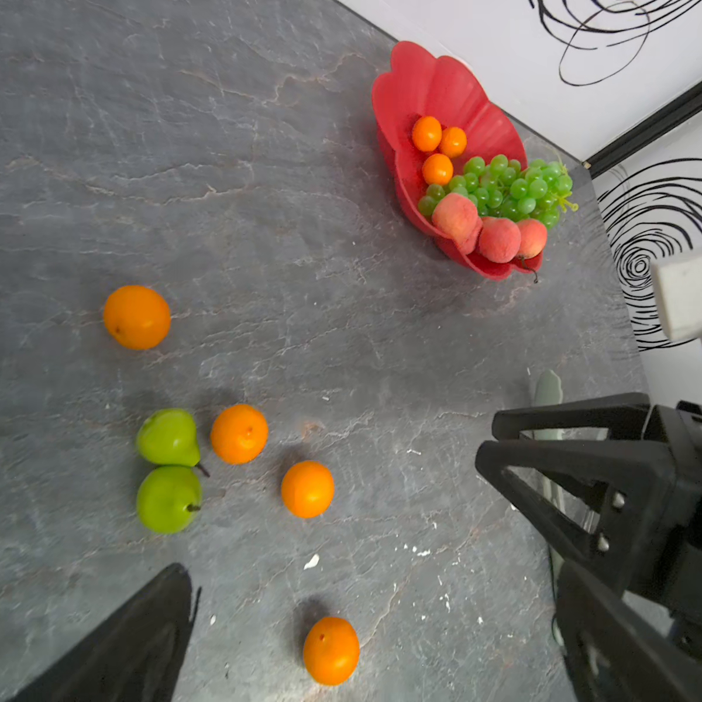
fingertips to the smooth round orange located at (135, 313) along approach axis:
14.0 centimetres.
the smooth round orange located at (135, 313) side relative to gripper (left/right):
Left.
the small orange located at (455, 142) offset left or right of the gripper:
Right 9.5 centimetres.
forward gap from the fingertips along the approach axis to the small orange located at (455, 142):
43.0 centimetres.
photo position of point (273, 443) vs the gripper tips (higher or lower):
Higher.
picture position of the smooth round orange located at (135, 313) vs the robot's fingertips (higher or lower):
Higher.
